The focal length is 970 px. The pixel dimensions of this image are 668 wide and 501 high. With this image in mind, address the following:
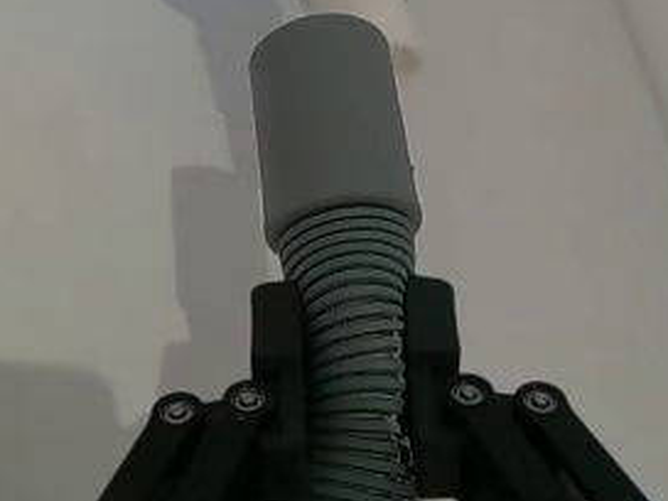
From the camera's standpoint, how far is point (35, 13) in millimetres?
275

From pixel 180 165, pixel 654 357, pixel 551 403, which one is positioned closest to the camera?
pixel 551 403

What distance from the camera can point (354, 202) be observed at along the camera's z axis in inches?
6.90

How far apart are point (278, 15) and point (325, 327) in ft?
0.728

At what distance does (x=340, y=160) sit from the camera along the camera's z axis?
177 millimetres

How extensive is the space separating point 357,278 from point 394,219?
0.047ft

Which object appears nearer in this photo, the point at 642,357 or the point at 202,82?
the point at 202,82

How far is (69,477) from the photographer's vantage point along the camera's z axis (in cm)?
20.3

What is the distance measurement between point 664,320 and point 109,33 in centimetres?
30.4

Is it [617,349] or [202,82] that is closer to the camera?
[202,82]

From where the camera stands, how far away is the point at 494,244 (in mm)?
392

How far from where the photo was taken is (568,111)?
515 millimetres

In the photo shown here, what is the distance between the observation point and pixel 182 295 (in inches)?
10.07

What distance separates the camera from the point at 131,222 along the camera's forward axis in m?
0.259

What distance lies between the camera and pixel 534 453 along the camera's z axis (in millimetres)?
147

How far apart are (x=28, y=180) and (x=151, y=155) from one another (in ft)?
0.144

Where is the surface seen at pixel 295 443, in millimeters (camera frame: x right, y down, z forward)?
(-6, 30, 153)

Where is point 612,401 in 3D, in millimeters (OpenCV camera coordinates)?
(112, 60, 397)

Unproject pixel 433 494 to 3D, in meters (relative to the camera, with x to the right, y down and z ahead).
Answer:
(0.016, 0.038, 0.155)

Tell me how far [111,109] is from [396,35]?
3.93 inches

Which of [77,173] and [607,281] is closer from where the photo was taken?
[77,173]

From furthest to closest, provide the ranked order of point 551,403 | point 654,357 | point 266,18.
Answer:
point 654,357
point 266,18
point 551,403

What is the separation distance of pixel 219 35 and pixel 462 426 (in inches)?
8.48
